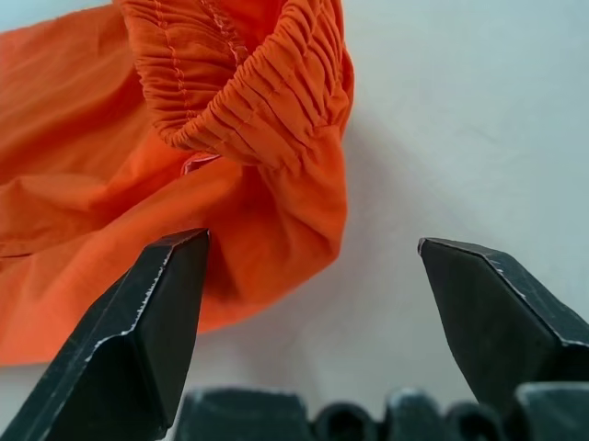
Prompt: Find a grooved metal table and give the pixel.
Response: grooved metal table not found

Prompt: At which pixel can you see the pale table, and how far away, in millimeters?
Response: (460,120), 171 mm

